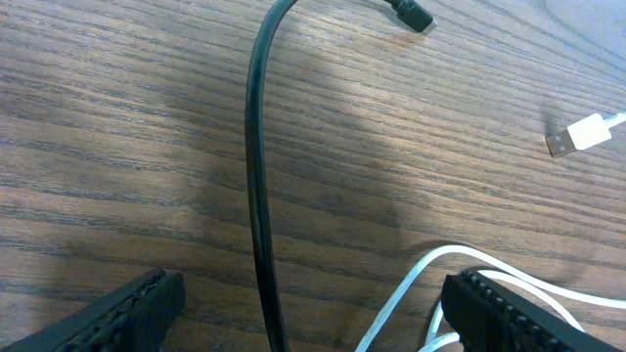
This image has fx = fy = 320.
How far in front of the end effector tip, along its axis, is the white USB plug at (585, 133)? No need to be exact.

9 centimeters

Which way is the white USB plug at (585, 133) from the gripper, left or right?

Right

